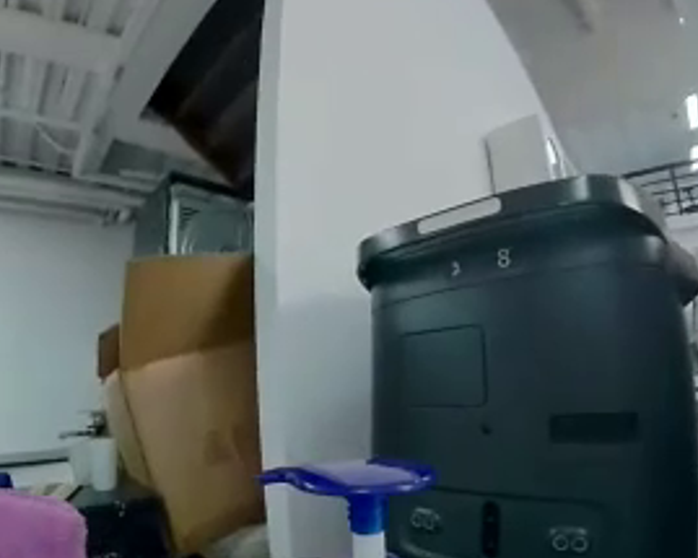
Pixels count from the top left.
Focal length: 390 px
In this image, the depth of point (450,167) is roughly 4.8 feet.
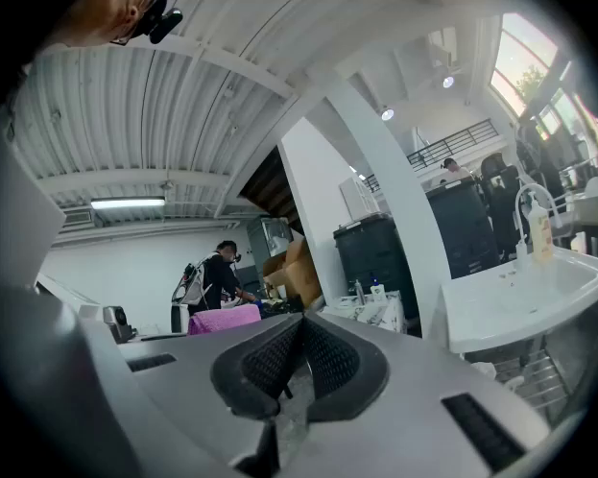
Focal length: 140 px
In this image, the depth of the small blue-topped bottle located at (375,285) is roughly 2.5 feet.
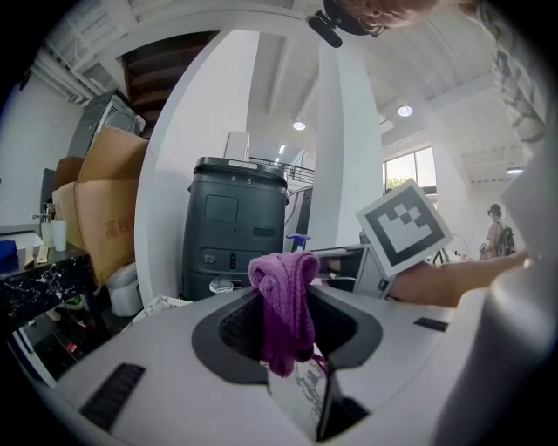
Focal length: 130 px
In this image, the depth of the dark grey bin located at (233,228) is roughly 2.0 feet.
